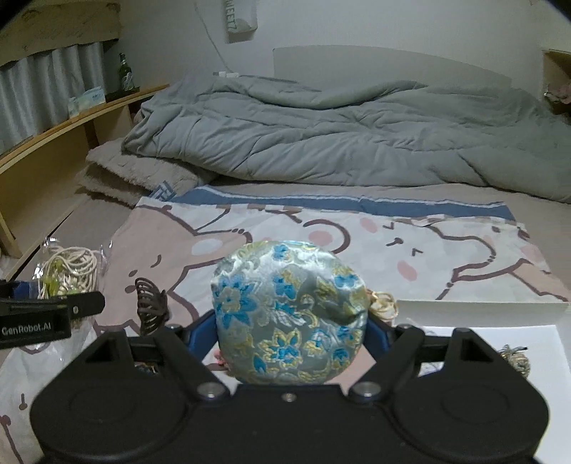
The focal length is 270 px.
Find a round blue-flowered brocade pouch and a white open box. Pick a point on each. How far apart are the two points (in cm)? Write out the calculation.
Round blue-flowered brocade pouch: pixel (289, 314), depth ≈ 11.5 cm
White open box: pixel (493, 321), depth ≈ 28.6 cm
Difference in the image plane ≈ 29.5 cm
Depth difference = 28.6 − 11.5 = 17.1 cm
Distance = √(difference in the image plane² + depth difference²) = √(29.5² + 17.1²) = 34.1 cm
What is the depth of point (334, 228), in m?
0.51
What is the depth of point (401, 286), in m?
0.39
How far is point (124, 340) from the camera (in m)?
0.07
